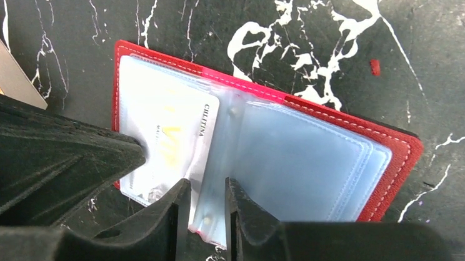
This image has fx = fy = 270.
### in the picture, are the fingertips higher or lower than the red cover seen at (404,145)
lower

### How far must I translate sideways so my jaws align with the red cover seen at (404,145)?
3.2 in to the right

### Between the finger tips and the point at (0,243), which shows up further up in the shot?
the finger tips

